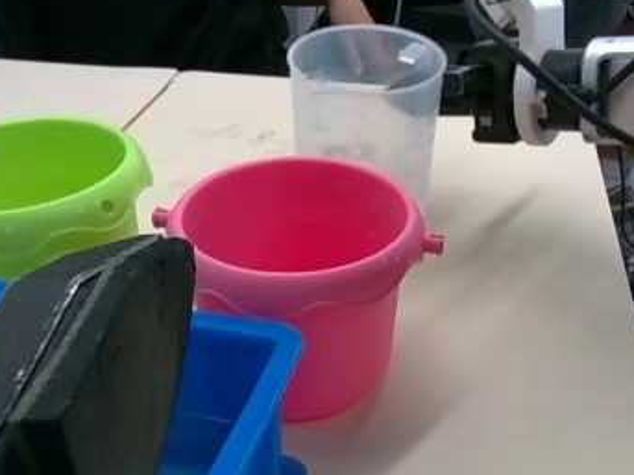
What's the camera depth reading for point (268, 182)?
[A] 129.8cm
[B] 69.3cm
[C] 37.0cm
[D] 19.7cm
[C] 37.0cm
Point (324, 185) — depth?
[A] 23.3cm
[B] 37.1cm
[B] 37.1cm
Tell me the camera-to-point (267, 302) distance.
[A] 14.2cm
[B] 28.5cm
[B] 28.5cm
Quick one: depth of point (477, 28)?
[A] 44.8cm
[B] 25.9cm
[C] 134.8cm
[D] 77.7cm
[A] 44.8cm
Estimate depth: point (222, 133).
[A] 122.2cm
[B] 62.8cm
[B] 62.8cm
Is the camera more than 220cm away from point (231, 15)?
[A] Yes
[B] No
[B] No
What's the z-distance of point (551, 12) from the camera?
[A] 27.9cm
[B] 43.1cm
[B] 43.1cm
